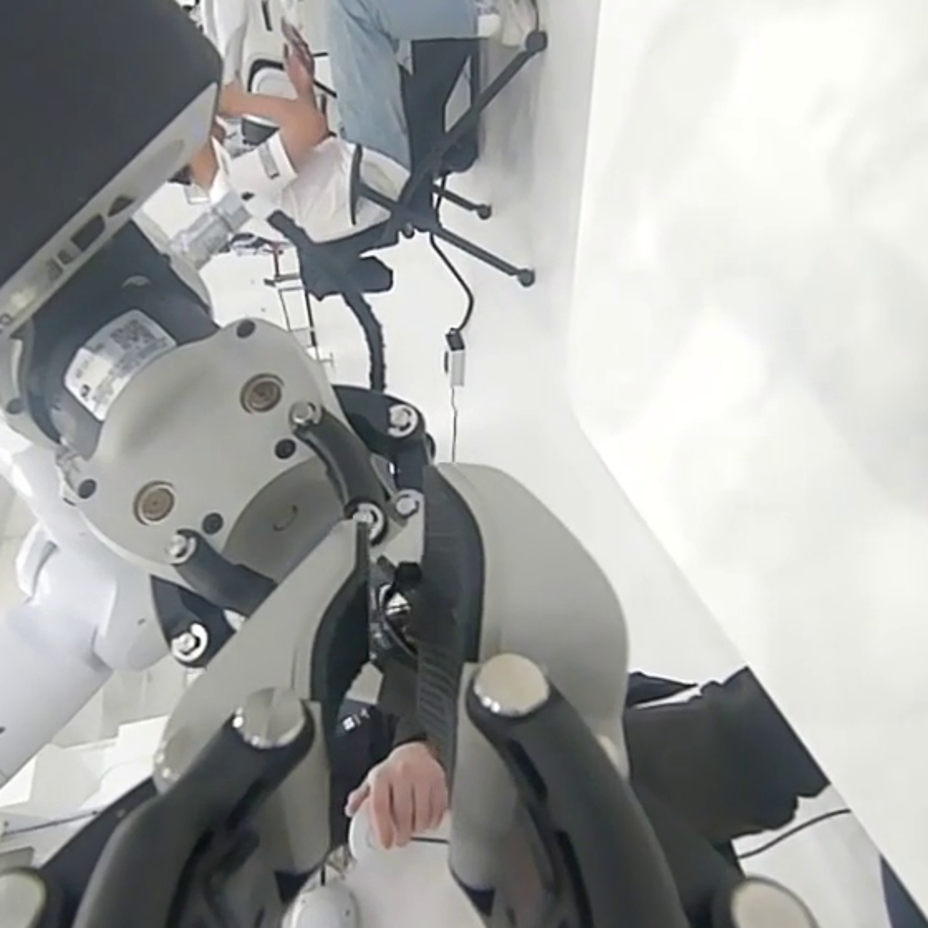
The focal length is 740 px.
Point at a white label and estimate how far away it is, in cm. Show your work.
Pixel: (123, 347)
Opposite edges: (78, 398), (153, 320)
Size in pixels = sqrt((153 - 78)^2 + (398 - 320)^2) = 108 px
Real size ≈ 2.7 cm
Depth = focal length * real size / size in pixels = 740 * 2.7 / 108 = 18.5 cm
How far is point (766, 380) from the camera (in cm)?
29.1
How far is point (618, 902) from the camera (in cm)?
6.8
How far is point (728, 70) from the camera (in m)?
0.28
